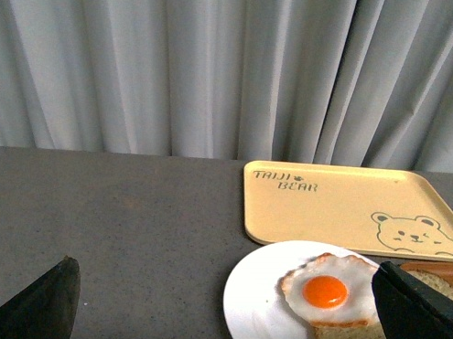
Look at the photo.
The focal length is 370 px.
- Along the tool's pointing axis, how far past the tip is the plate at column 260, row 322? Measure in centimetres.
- 18.1 centimetres
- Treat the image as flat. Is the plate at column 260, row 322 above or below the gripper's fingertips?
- below
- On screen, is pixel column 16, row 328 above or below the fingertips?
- below
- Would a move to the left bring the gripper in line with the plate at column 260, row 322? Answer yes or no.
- no
